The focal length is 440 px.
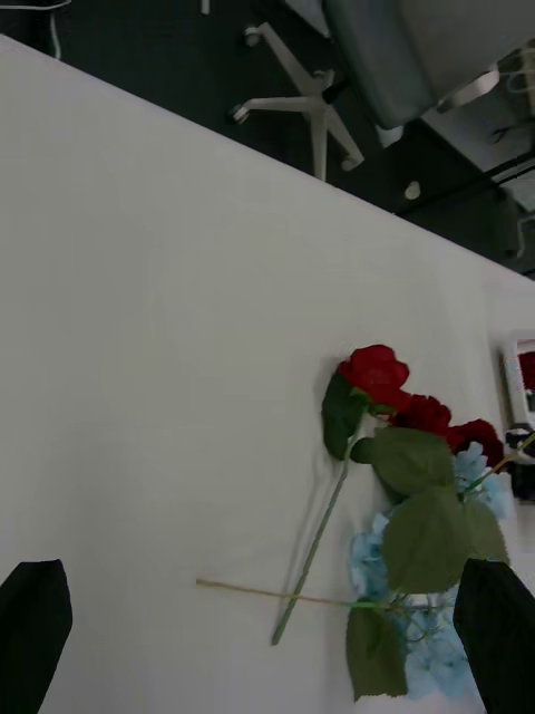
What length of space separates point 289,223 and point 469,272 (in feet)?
1.66

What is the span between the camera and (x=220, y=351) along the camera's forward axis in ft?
1.32

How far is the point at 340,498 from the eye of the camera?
1.564 feet

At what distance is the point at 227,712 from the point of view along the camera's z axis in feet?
1.12

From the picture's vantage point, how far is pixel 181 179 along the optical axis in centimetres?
40.8

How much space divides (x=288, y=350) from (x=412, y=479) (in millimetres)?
216

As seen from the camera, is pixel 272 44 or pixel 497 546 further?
pixel 272 44

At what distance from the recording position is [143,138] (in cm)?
38.7

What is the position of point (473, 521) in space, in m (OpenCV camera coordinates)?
(0.231, 0.183, 0.482)

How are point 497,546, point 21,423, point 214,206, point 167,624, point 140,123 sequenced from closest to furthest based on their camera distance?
point 21,423, point 167,624, point 140,123, point 214,206, point 497,546

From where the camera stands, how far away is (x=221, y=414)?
15.40 inches

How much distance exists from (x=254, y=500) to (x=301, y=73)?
1769 millimetres

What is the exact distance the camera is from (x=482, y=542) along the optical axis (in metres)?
0.48

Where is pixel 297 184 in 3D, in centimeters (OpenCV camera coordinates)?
(3.8, -20.8, 52.5)

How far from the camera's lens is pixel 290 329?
0.47 metres

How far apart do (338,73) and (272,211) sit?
6.295 ft

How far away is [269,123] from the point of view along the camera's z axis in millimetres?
1680

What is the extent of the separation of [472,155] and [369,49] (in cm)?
185.1

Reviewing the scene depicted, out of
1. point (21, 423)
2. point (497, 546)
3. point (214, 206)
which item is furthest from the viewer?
point (497, 546)

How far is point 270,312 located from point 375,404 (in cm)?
15.1

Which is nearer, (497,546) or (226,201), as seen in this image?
(226,201)

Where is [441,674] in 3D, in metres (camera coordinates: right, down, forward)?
(0.165, 0.296, 0.404)
